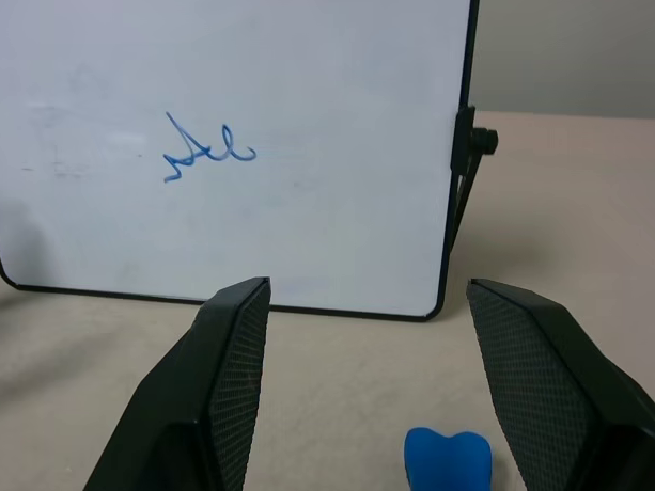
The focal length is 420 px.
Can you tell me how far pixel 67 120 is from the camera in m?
0.236

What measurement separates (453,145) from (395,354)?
0.383ft

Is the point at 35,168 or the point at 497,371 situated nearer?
the point at 497,371

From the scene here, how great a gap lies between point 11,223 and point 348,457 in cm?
25.2

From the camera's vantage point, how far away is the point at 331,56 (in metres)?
0.208

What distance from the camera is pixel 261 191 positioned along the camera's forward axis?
0.774 ft

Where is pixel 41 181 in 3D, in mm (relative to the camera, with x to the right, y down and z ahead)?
(-175, -39, 253)

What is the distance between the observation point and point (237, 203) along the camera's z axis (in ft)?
0.789

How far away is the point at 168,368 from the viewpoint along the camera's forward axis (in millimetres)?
65

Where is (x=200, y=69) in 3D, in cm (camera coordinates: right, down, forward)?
(-6.6, -9.1, 21.7)

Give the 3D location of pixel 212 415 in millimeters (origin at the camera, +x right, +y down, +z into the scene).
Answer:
(-16, 24, 60)

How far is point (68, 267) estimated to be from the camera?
0.273 meters

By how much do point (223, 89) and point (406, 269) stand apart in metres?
0.140

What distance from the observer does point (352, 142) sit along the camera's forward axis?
0.221 meters

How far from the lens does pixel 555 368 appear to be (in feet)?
0.219

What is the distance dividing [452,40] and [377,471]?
0.201 meters

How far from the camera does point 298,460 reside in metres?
0.186

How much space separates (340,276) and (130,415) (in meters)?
0.191

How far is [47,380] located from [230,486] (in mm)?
211

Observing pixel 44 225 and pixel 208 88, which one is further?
pixel 44 225

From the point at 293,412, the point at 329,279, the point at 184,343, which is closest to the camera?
the point at 184,343

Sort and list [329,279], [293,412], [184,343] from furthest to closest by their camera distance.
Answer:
1. [329,279]
2. [293,412]
3. [184,343]
